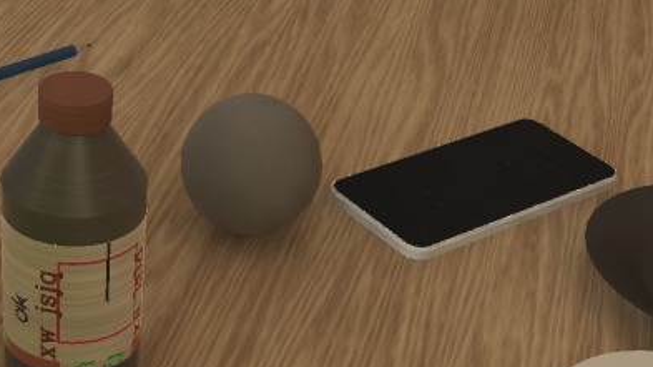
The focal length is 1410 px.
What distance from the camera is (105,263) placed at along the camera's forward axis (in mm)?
575

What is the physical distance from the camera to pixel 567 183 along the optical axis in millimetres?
797

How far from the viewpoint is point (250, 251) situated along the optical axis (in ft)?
2.37

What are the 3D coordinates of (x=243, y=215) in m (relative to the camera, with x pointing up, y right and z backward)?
(-0.016, -0.041, -0.698)

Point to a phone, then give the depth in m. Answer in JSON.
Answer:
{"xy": [471, 188], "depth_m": 0.782}

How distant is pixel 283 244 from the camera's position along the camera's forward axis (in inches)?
28.72

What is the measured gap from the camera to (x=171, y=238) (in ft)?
2.37

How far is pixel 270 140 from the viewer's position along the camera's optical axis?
691mm

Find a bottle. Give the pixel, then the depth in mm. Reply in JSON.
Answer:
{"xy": [72, 246], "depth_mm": 565}

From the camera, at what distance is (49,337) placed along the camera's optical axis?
59.0 centimetres

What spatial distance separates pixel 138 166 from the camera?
584mm

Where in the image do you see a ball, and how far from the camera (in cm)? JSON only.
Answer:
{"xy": [251, 163], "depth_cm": 68.7}
